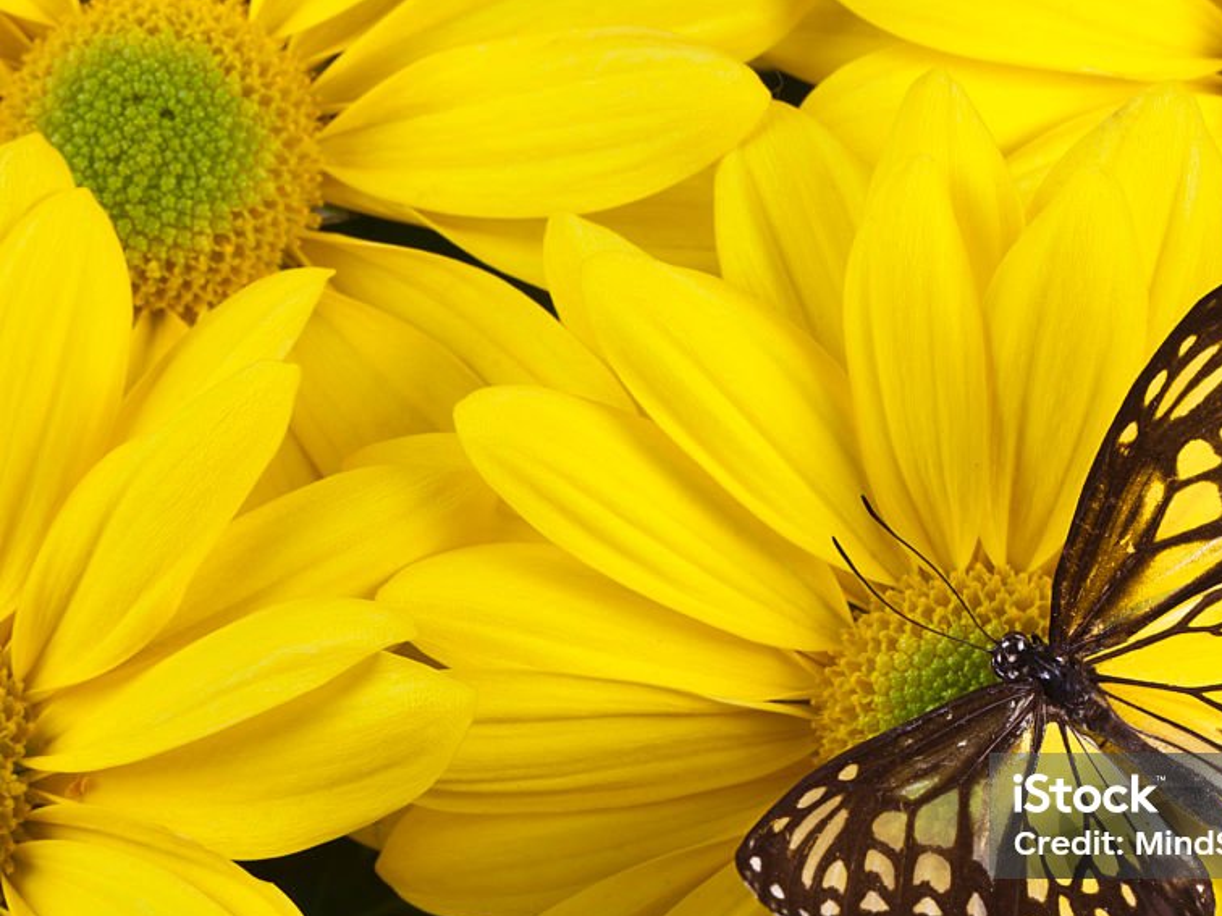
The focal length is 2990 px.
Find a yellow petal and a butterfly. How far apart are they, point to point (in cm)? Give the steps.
Yellow petal: pixel (542, 123), depth ≈ 27.0 cm
Butterfly: pixel (1104, 690), depth ≈ 24.2 cm
Difference across the image ≈ 7.0 cm
Depth difference = 27.0 − 24.2 = 2.8 cm
Straight-line distance = √(difference across the image² + depth difference²) = √(7.0² + 2.8²) = 7.5 cm
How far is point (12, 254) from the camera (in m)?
0.248
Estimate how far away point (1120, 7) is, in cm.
27.3
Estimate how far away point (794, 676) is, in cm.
26.3
